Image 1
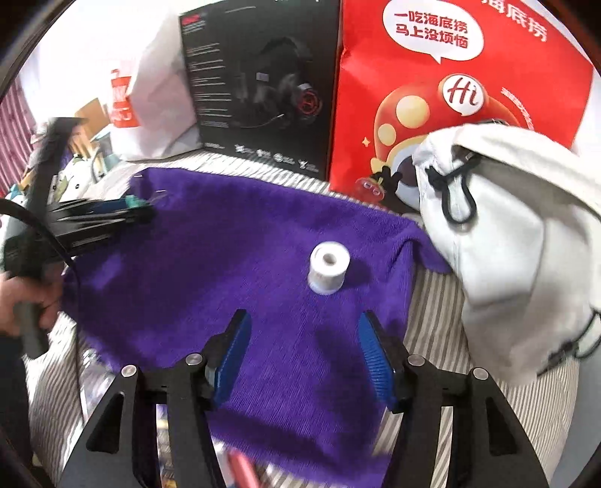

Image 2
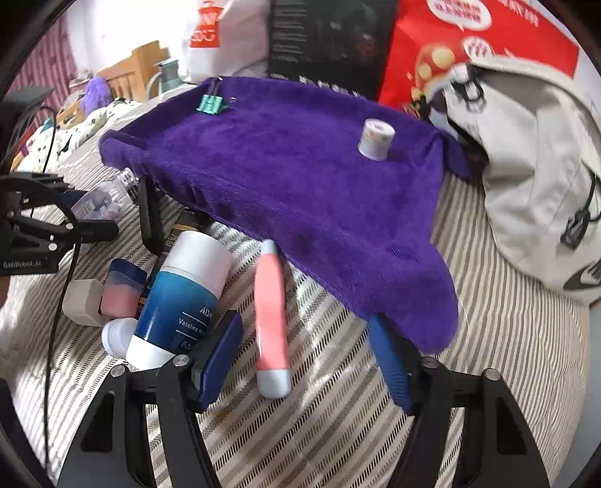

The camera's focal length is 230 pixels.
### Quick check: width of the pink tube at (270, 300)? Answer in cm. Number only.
1.6

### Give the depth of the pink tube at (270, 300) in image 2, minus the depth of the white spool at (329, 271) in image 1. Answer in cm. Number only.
-5.0

